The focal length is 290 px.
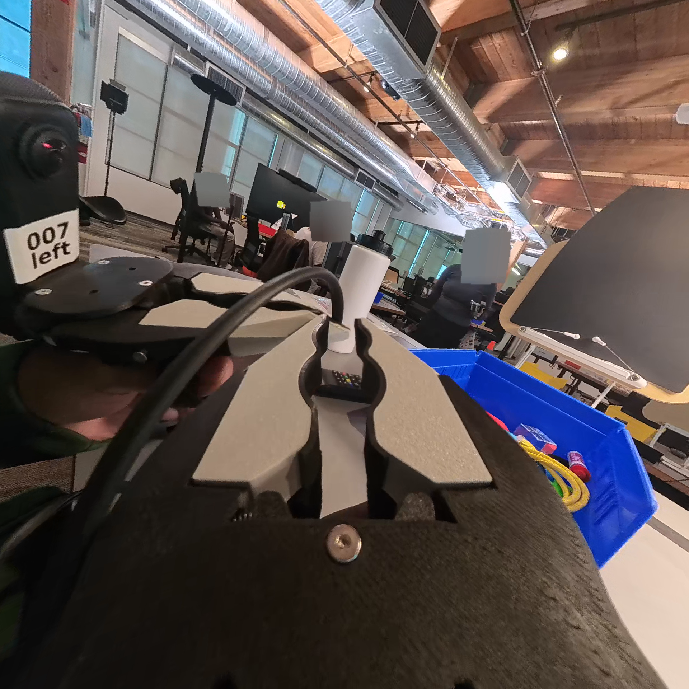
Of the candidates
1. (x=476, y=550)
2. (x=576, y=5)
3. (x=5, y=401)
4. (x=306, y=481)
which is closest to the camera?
(x=476, y=550)

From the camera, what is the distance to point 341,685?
3.7 centimetres

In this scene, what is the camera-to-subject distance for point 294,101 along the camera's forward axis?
4.605 meters

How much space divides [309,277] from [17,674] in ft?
0.577

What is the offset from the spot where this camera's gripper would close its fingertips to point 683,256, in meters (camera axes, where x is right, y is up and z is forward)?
(0.599, 0.141, 0.356)

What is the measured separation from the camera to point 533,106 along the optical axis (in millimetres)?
3142

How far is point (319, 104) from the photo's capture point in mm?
4426

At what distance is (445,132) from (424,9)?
3.934 feet

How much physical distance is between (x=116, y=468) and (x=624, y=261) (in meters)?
0.793

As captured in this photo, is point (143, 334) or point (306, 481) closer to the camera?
point (306, 481)

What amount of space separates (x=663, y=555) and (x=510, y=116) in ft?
14.486

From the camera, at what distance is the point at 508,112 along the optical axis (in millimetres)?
3334

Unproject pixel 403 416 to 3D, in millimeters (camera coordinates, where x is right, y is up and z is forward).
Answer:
(16, -20, 80)

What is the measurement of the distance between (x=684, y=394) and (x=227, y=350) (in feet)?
2.164

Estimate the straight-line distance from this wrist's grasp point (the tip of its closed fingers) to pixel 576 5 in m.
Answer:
3.313

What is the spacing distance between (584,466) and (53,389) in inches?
18.94

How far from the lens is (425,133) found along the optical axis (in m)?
4.881

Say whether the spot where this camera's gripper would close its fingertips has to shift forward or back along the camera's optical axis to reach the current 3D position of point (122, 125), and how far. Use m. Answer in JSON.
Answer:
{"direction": "forward", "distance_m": 4.505}

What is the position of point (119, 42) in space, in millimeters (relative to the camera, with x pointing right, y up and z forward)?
(-3333, 4477, 4286)

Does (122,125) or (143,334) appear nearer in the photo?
(143,334)

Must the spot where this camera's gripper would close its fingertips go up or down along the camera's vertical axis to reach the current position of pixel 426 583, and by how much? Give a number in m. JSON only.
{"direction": "down", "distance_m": 0.052}

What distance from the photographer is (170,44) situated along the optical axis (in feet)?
14.396

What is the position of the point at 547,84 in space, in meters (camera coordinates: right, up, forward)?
(1.715, 2.200, 2.442)

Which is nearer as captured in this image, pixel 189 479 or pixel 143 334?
pixel 189 479

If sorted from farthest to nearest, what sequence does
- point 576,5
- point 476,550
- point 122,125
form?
point 122,125, point 576,5, point 476,550

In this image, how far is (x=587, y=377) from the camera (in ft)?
10.390

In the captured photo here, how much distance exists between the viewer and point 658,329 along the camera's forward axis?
0.486 meters
